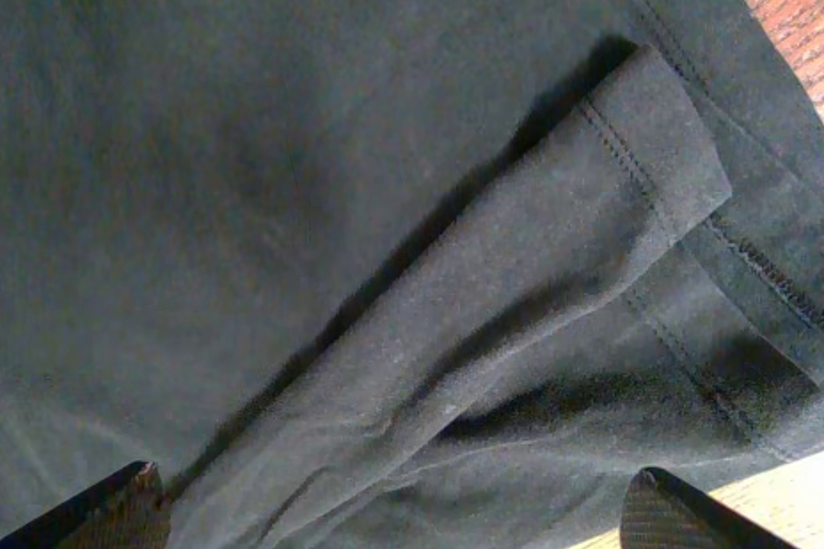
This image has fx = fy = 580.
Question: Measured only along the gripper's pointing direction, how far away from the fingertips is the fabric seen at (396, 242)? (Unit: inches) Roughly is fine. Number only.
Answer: 5

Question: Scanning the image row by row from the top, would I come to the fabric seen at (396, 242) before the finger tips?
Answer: yes

